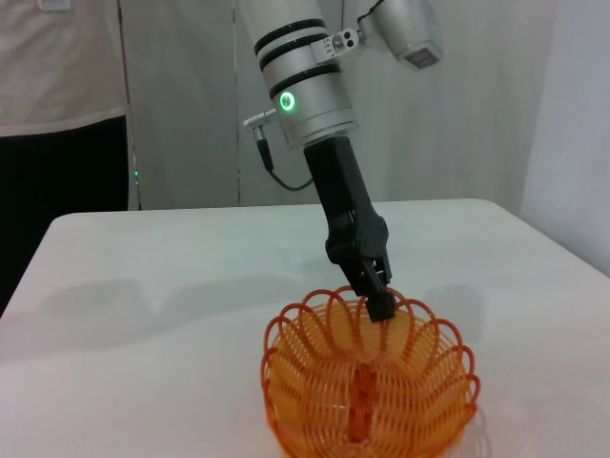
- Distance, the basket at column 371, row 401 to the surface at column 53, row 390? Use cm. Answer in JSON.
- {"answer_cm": 23.2}
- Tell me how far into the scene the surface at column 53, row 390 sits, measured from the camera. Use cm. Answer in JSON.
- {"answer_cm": 42.7}
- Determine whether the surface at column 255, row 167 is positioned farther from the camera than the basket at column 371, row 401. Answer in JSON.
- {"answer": true}
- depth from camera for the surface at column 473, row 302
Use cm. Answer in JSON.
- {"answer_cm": 59.0}
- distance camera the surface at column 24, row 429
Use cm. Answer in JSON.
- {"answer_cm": 38.9}
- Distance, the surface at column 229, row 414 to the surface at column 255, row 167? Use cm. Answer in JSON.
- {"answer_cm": 150.1}
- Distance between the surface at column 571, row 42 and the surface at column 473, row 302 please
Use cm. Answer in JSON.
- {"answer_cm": 36.4}
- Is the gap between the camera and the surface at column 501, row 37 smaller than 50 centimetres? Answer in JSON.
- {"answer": false}
